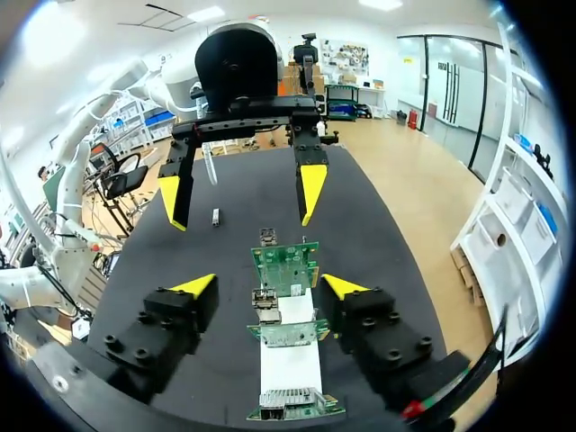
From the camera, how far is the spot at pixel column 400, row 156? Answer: 212.8 centimeters
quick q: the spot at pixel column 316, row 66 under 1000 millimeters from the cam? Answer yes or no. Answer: no
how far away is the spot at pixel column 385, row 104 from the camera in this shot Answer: 343.7 centimeters
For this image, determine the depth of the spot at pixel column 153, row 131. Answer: 360.7 centimeters
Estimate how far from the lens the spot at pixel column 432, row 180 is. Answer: 167.8 centimeters
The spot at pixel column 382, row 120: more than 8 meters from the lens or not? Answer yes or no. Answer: no
